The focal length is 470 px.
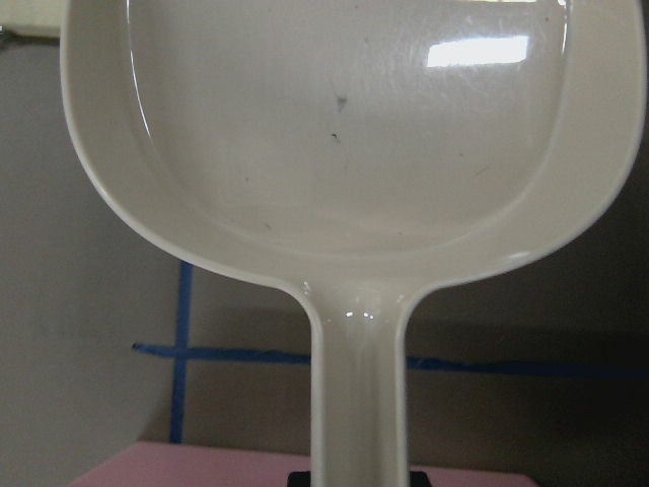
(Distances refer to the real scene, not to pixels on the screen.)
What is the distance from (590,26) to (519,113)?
0.043 m

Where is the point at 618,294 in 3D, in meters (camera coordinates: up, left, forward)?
(-0.035, -0.212, 0.340)

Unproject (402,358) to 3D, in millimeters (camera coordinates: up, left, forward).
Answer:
(-34, -23, 142)

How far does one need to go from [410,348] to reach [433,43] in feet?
0.722

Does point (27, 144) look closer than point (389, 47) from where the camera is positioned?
No

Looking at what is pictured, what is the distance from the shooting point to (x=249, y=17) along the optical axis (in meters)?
0.204

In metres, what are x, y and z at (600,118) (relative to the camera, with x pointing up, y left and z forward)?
(0.049, -0.106, 0.181)

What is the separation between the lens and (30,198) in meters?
0.374

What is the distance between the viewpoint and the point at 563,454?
0.339 meters

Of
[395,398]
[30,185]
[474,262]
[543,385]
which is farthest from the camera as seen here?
[30,185]

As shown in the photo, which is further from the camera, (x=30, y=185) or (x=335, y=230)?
(x=30, y=185)

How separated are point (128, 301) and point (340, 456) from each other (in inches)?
10.90

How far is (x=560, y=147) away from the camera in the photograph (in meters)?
0.190

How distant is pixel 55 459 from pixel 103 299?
0.129 meters

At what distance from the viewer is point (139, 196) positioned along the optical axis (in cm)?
17.7

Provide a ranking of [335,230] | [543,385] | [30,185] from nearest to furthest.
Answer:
[335,230] → [543,385] → [30,185]

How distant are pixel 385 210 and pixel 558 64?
0.096m

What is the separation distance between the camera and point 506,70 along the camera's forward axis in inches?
7.93

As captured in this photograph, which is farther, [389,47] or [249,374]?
[249,374]

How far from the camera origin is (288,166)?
202 millimetres

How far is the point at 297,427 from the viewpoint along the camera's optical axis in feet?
1.153

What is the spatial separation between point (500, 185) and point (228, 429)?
0.271 m

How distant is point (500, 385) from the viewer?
344 mm
